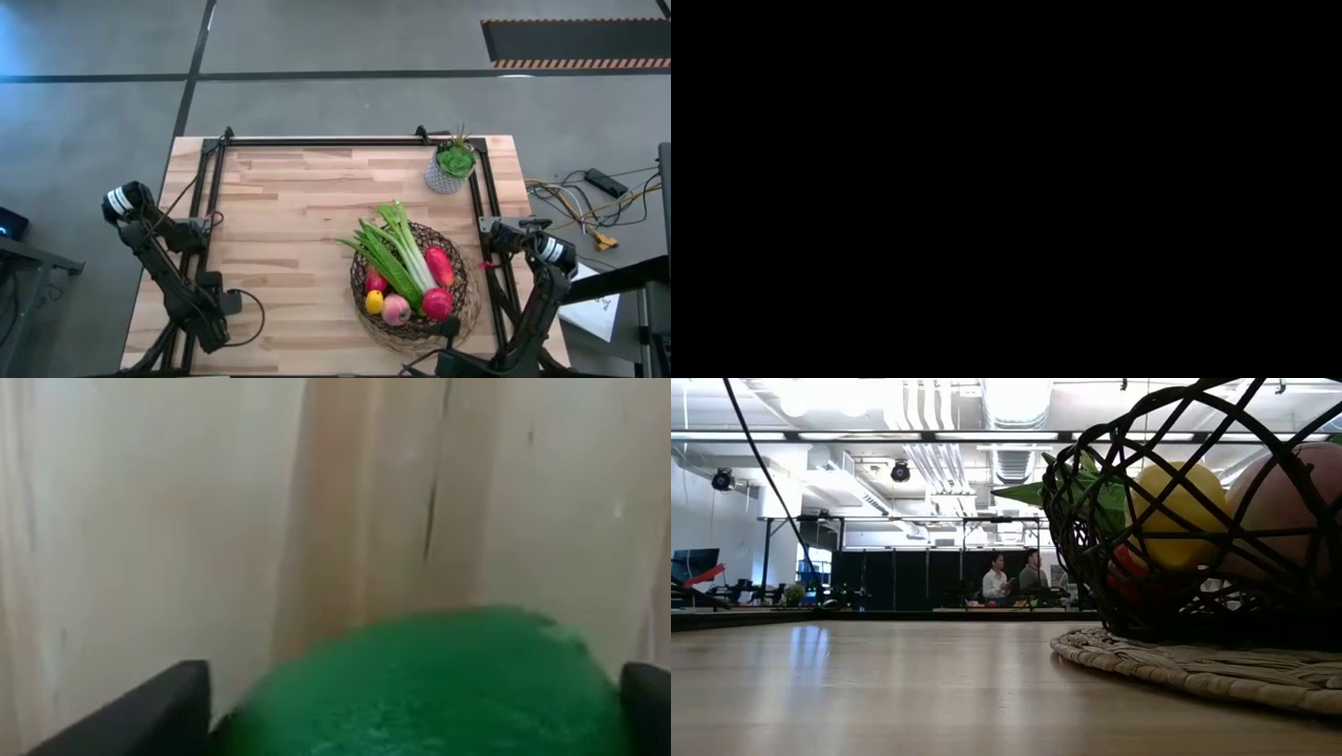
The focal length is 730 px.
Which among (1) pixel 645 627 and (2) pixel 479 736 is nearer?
(2) pixel 479 736

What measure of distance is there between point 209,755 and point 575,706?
48 mm

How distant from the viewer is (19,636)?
11.5 centimetres

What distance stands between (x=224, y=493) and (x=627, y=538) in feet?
0.197

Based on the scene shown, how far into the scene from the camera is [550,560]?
10.9cm

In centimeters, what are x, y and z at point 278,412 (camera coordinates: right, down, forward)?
(-0.8, -2.1, 10.1)

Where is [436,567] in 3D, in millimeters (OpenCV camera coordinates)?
(16, 0, 111)

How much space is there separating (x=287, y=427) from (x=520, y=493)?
0.035 meters

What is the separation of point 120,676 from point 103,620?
0.41 inches

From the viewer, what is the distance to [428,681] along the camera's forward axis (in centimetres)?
8.7

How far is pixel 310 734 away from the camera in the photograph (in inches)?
3.33

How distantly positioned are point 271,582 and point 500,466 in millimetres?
38

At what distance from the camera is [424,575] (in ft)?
0.365

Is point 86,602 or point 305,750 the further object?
point 86,602

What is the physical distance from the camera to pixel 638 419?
10.1 cm

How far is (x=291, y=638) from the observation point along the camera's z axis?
0.379 feet

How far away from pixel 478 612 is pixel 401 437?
2.7 cm

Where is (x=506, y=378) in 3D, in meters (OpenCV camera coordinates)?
(0.023, -0.026, 0.099)

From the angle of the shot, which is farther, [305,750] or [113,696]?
[113,696]

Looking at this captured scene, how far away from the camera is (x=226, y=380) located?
0.100m

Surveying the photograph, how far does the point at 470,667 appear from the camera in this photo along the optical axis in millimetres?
89
